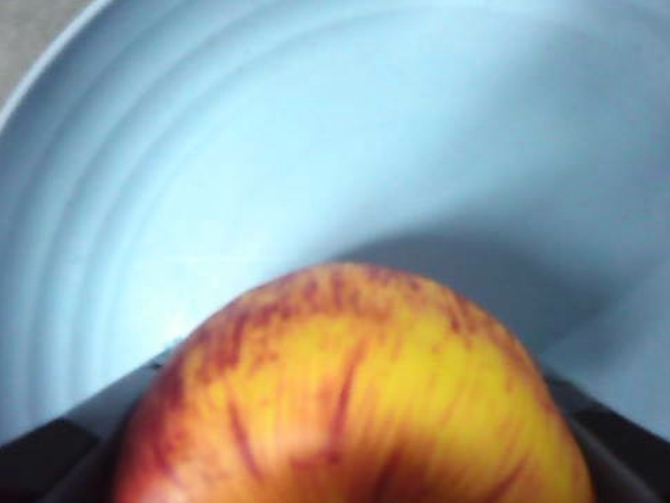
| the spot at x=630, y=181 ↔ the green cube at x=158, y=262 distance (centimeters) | Not found |
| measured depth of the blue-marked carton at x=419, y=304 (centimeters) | Not visible |
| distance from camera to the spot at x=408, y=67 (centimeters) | 12.4 |
